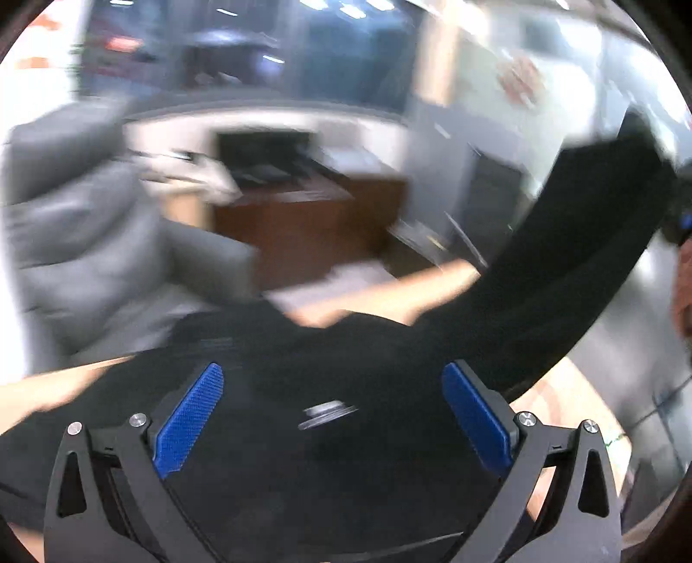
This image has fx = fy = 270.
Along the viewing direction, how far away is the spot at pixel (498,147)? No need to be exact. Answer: I'd estimate 121 cm.
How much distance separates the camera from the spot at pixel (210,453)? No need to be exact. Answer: I'd estimate 21 cm.
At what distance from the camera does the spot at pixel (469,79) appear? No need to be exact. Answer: 123 cm or so.
